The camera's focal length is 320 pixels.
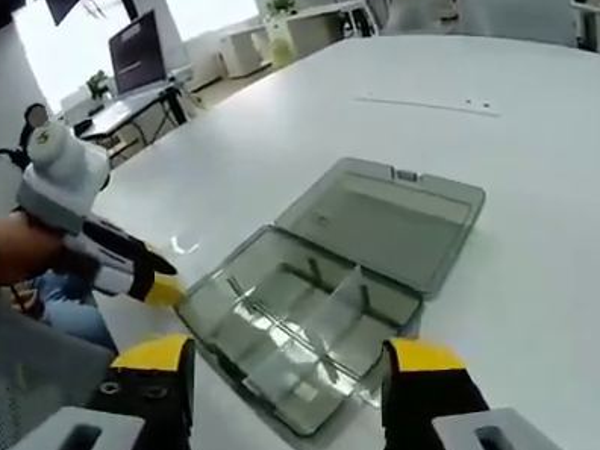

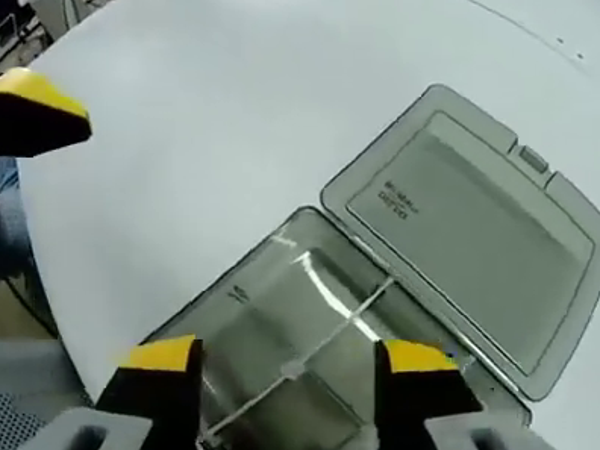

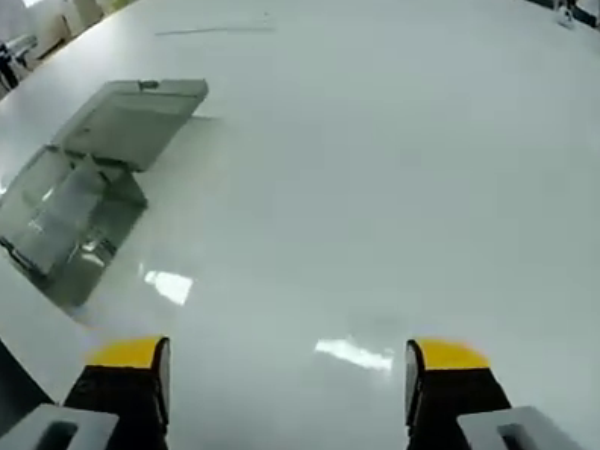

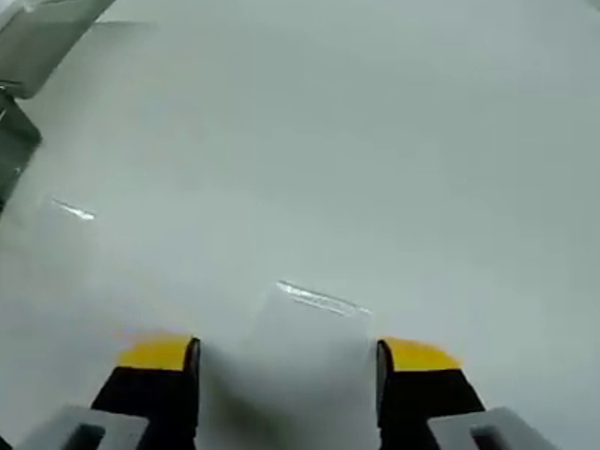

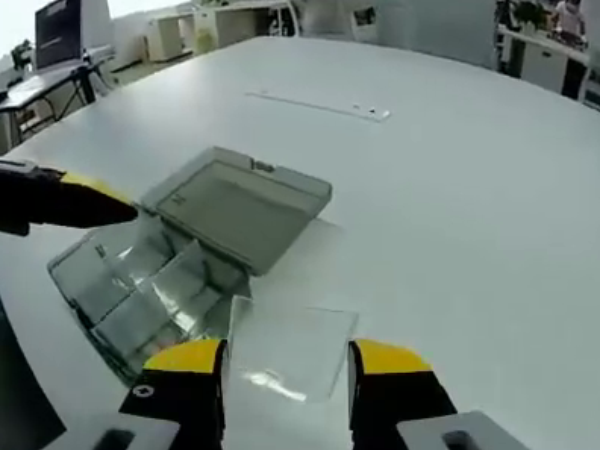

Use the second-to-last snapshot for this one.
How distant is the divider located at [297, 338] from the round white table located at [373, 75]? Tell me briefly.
~0.155 m
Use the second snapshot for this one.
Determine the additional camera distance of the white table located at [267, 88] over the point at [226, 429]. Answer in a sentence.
It's 0.104 m deeper.
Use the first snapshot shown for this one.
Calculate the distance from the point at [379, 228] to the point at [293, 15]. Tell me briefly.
Roughly 4.263 m in a straight line.
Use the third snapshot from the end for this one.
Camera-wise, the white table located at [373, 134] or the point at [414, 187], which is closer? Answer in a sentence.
The closer one is the point at [414, 187].
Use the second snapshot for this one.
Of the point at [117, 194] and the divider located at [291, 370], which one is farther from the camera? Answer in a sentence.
The more distant is the point at [117, 194].
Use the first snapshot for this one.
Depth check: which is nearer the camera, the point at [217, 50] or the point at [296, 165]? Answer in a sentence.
It's the point at [296, 165].
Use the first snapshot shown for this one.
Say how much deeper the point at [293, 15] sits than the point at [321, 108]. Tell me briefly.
2.932 m behind.
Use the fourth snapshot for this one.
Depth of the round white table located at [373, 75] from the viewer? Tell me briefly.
Roughly 0.178 m from the viewpoint.
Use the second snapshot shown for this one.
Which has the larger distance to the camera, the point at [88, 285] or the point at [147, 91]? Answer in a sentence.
The point at [147, 91] is further.
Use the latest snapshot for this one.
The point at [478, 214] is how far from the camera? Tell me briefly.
Roughly 0.328 m.
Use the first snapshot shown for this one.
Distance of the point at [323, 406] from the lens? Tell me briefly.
Approximately 0.199 m.
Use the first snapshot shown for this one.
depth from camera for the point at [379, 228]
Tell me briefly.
Roughly 0.279 m from the viewpoint.
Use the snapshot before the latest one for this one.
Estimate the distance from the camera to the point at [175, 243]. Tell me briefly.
0.137 m, roughly.
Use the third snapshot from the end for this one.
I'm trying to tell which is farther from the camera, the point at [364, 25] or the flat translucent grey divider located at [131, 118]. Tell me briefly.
Looks like the point at [364, 25].
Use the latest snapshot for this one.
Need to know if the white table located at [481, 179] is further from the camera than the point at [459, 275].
Yes.
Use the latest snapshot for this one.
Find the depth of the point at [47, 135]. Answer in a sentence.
I'd estimate 0.580 m.
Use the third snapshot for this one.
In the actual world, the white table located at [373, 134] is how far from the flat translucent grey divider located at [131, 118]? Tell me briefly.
Around 0.246 m, point to point.
